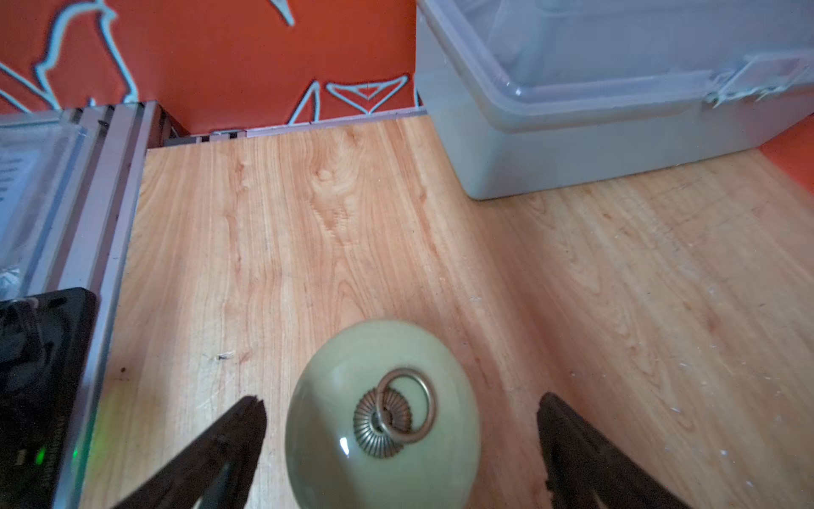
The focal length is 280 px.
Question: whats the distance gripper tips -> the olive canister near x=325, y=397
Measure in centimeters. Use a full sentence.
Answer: Measured at the fingertips, my distance to the olive canister is 3.2 cm.

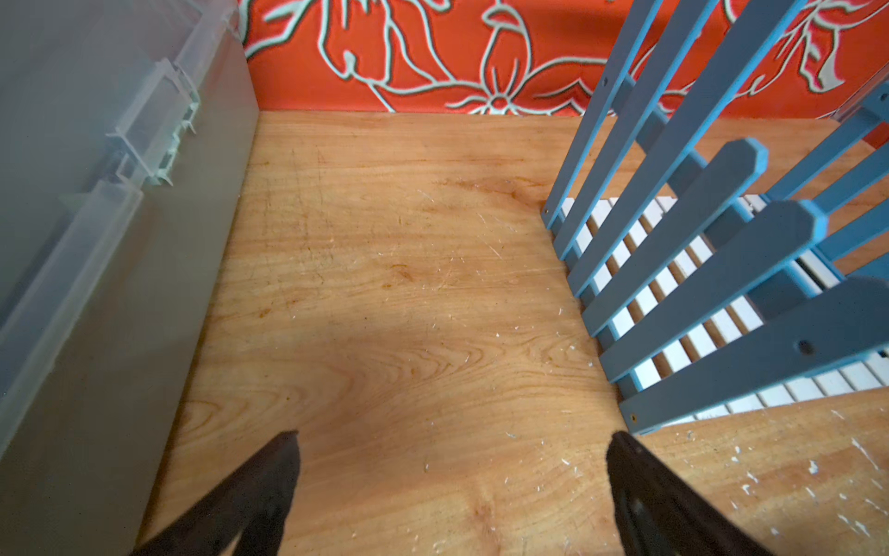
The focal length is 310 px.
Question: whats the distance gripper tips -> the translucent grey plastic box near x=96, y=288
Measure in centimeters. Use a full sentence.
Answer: Measured at the fingertips, my distance to the translucent grey plastic box near x=96, y=288 is 16.3 cm.

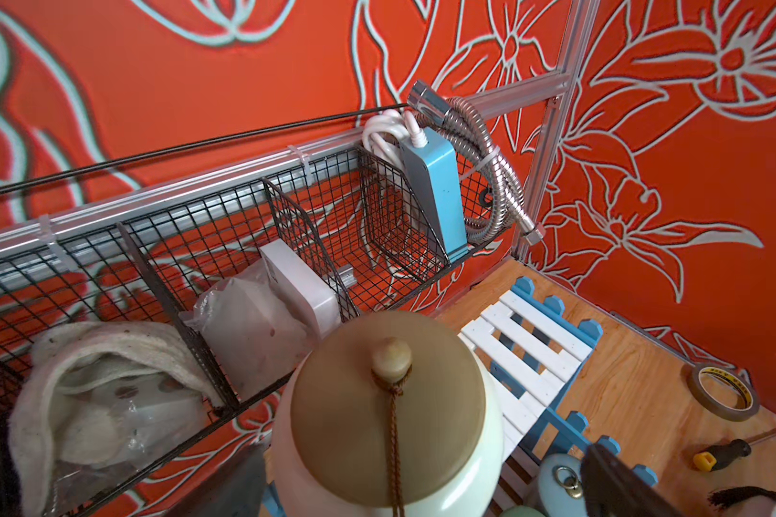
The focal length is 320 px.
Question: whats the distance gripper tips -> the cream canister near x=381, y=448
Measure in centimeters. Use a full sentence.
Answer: Measured at the fingertips, my distance to the cream canister near x=381, y=448 is 5.3 cm.

